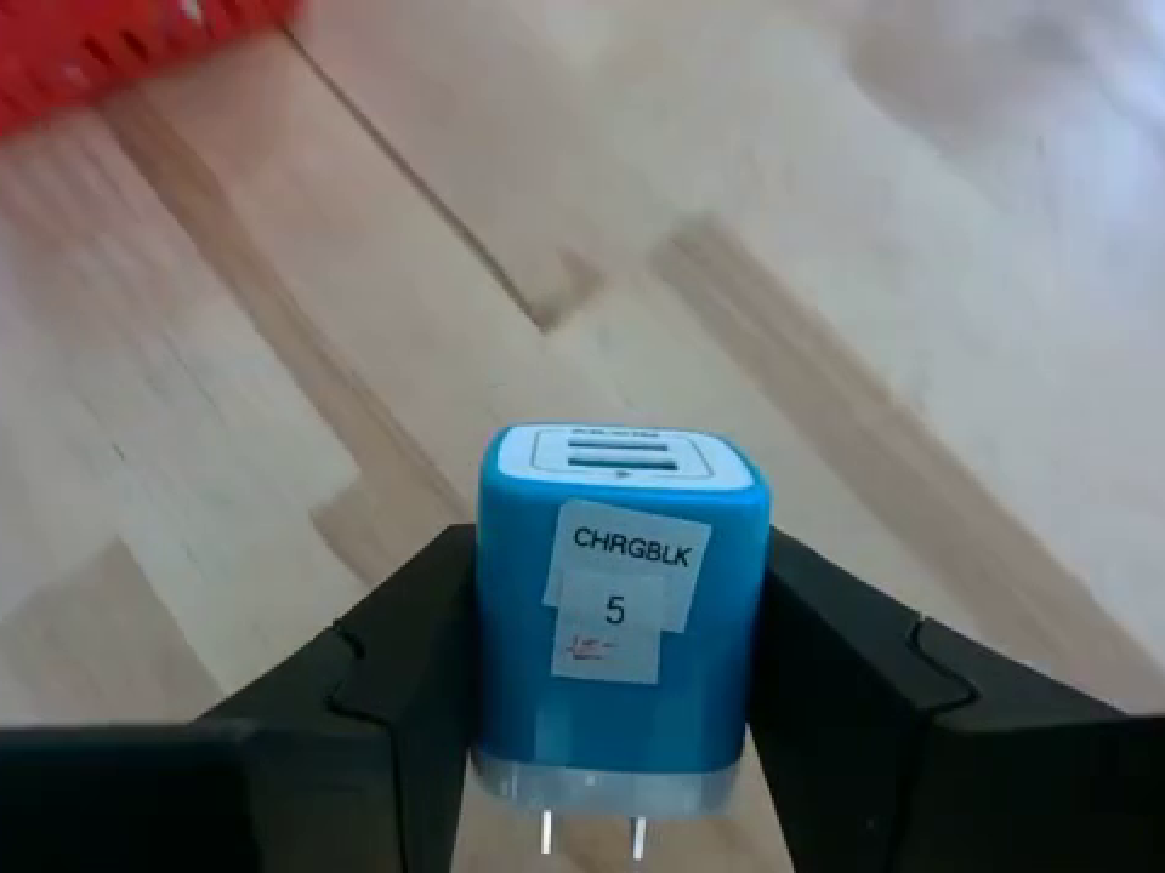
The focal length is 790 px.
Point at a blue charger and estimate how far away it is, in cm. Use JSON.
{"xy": [624, 525], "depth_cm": 8.5}
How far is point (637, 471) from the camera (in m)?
0.089
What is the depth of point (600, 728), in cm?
9.0
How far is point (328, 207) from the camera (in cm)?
16.8
